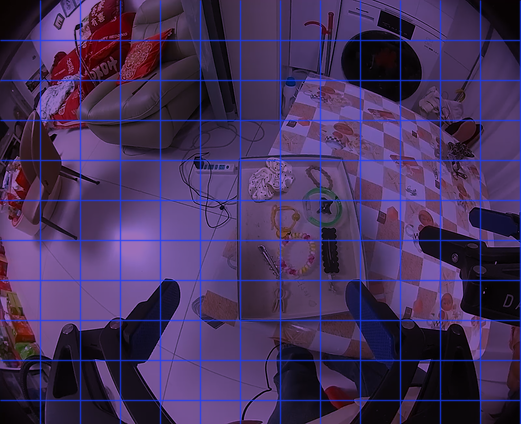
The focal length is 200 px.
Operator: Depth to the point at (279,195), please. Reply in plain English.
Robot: The point at (279,195) sits 38.0 centimeters from the camera.
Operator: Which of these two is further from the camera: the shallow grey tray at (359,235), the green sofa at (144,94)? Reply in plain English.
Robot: Of the pair the shallow grey tray at (359,235) and the green sofa at (144,94), the one farther out is the green sofa.
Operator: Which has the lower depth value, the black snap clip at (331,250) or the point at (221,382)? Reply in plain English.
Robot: Out of the black snap clip at (331,250) and the point at (221,382), closest to the camera is the black snap clip at (331,250).
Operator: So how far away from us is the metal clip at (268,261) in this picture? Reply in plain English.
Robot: The metal clip at (268,261) sits 32.8 centimeters from the camera.
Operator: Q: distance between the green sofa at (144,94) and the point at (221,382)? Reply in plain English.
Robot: Measured in 3D, the distance from the green sofa at (144,94) to the point at (221,382) is 137.1 centimeters.
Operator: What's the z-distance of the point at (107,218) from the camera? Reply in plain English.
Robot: The estimated depth of the point at (107,218) from the camera is 101.7 centimeters.
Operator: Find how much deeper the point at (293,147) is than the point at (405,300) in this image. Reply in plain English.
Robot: With the point at (405,300) set to zero depth, the point at (293,147) sits at 12.4 centimeters.
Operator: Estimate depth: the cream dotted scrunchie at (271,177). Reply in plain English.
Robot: The distance between the lens and the cream dotted scrunchie at (271,177) is 33.4 centimeters.
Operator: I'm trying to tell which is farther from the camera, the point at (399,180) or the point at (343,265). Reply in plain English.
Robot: Out of the point at (399,180) and the point at (343,265), the one further from the camera is the point at (399,180).
